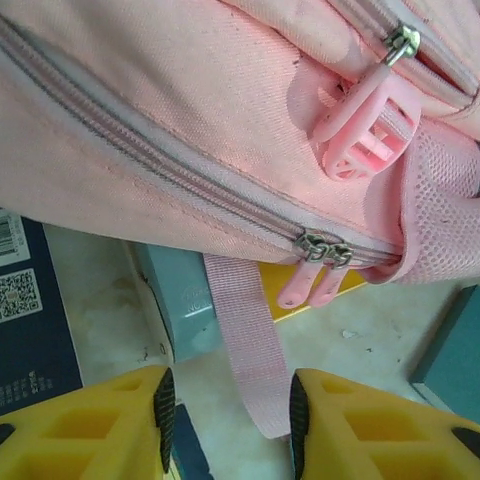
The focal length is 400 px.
**Question:** To retreat from the bag located at <166, 90>, should a gripper at the image's centre head left or right in the picture?
**Answer:** right

**Question:** Swinging the camera right or left: which one points it more at the bag located at <166, 90>?
**Answer:** left

